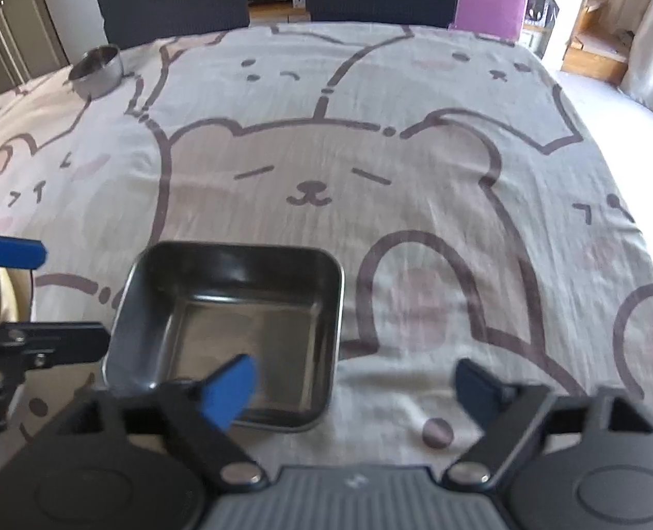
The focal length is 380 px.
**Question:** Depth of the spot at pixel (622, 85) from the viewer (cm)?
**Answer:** It's 168.6 cm away.

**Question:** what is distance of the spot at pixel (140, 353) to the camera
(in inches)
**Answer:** 8.6 in, roughly.

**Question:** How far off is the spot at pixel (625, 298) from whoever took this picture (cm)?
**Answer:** Roughly 24.0 cm.

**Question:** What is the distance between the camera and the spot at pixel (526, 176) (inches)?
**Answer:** I'd estimate 12.2 in.

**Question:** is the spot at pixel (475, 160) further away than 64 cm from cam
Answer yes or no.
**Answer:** no

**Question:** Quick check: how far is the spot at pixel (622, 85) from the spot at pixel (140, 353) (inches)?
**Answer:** Somewhere around 107.6 in.

